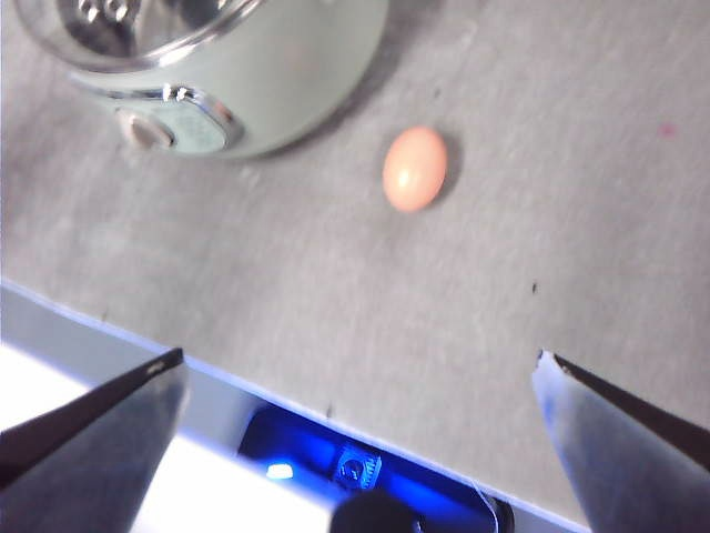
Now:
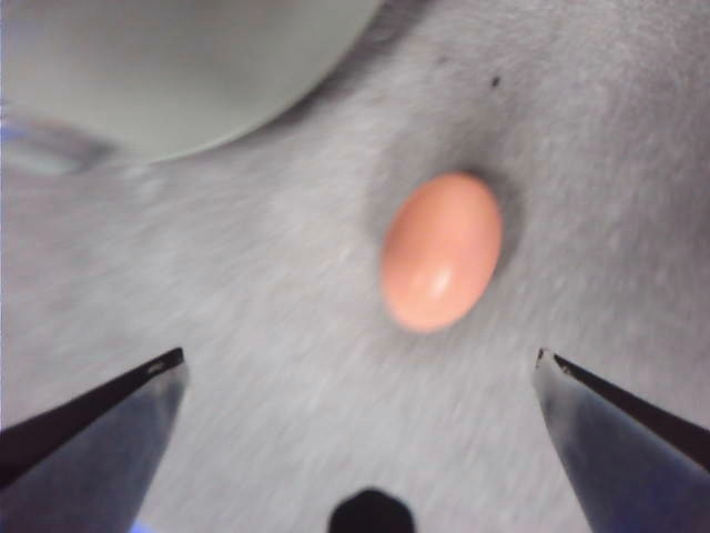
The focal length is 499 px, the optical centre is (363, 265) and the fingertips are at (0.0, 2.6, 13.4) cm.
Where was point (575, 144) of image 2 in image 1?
[482, 114]
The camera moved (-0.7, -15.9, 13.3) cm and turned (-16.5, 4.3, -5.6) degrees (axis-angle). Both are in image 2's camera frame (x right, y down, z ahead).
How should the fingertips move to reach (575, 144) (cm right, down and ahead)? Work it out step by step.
In image 1: (482, 114)
Lens distortion: small
Corrected for the turn = (482, 114) rotated by (16.5, -4.3, 5.6) degrees = (480, -45)
Disparity in y = -45 - 144 = -189 px
Pixels from centre = -45 - 265 = -310 px
Depth = (focal length × move down - pixels from centre × move ahead) / disparity = (499 × (-15.9) - (-310) × 13.3) / (-189) = (-7934.1 - (-4123)) / (-189) = -3811.1 / (-189) = 20.2 cm
Right of the camera = (x - centre x) × depth / focal length = (575 - 363) × 20.2 / 499 = 8.6 cm
Down from the camera = (y - centre y) × depth / focal length = (144 - 265) × 20.2 / 499 = -4.9 cm
Offset = (right, down, depth) - fingertips = (8.6, -4.9, 20.2) - (0.0, 2.6, 13.4) = (8.6, -7.5, 6.8) cm
Is that point where the fingertips would close? no
